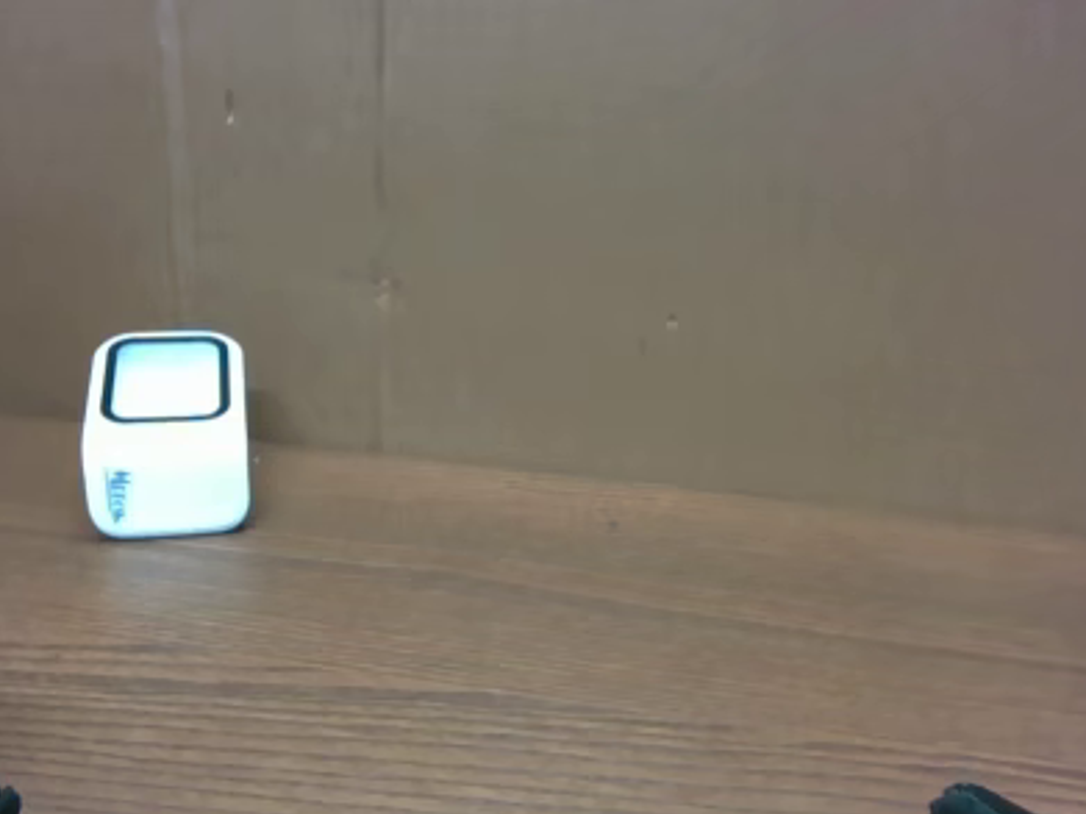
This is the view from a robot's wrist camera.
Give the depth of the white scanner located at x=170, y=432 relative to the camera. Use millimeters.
about 508 mm

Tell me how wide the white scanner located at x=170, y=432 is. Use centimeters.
about 9.0 cm

